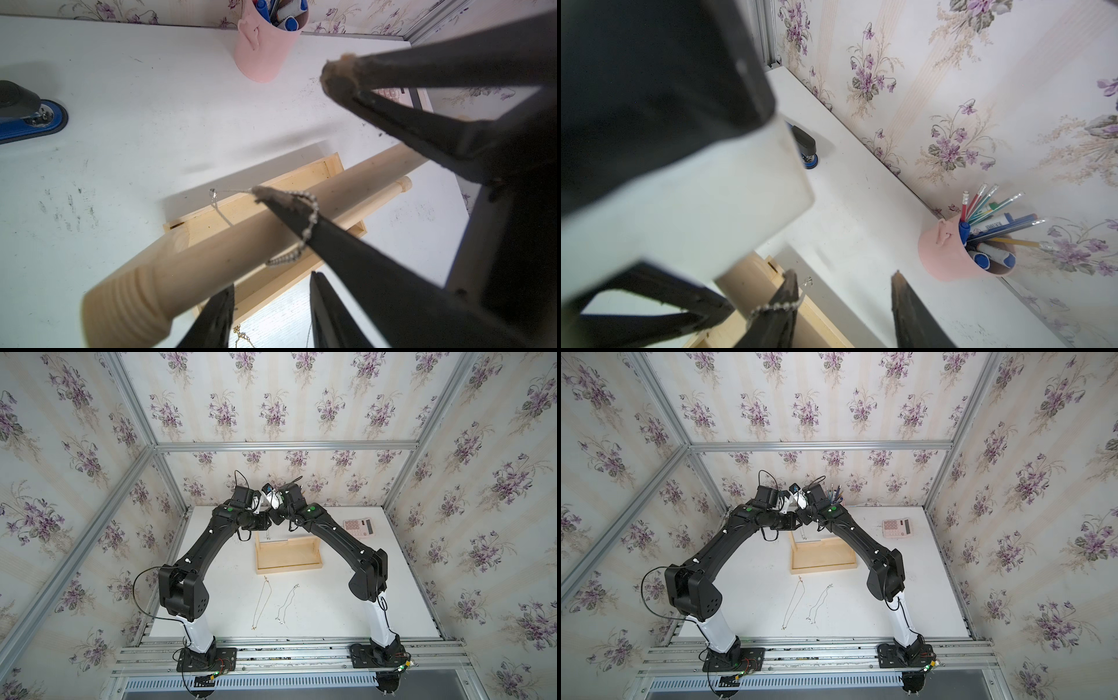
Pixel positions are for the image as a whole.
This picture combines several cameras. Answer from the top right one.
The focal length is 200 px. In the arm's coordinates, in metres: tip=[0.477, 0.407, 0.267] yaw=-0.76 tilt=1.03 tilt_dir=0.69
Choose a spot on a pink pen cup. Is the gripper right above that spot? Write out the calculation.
Pink pen cup: pixel (958, 250)
Going straight down, the gripper lands at: (810, 297)
Gap right in the picture ≈ 0.204 m
Gap up in the picture ≈ 0.056 m
Picture right, in the arm's axes = (cos(yaw), sin(yaw)) = (cos(-0.76), sin(-0.76)) = (0.725, -0.689)
Picture up, in the arm's axes = (-sin(yaw), cos(yaw)) = (0.689, 0.725)
Move = gap right × picture right + gap up × picture up = 0.204 × (0.725, -0.689) + 0.056 × (0.689, 0.725) = (0.186, -0.100) m
New position = tip + move = (0.477, 0.407) + (0.186, -0.100) = (0.663, 0.307) m
Distance to move = √(0.186² + (-0.100)²) = 0.211 m
Lined up (within 0.02 m)? 0.211 ≥ 0.02, so no
